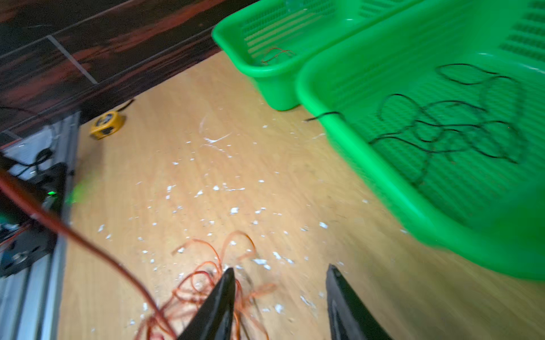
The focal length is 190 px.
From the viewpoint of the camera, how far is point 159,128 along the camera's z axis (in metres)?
0.406

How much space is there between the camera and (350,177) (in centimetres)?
24.9

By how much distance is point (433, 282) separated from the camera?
0.570 feet

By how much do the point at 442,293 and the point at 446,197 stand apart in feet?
0.297

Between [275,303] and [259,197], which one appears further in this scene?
[259,197]

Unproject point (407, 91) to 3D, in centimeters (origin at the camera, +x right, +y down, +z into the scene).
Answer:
(20.7, -11.5, 30.6)

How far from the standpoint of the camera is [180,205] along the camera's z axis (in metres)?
0.281

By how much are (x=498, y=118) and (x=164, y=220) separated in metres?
0.465

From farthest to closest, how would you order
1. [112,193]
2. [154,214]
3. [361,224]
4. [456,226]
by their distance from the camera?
[112,193] → [154,214] → [361,224] → [456,226]

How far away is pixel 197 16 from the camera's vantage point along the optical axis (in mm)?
549

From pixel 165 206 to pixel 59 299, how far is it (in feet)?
0.502

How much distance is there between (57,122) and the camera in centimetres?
51.0

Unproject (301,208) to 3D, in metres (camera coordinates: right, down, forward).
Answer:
(0.030, 0.048, 0.239)

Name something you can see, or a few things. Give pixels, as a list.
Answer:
- red cable [288,51]

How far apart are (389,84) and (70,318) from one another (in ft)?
1.684

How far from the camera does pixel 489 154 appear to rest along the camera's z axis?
8.71 inches

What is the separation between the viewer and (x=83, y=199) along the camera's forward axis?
1.086ft

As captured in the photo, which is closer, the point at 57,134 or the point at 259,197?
the point at 259,197
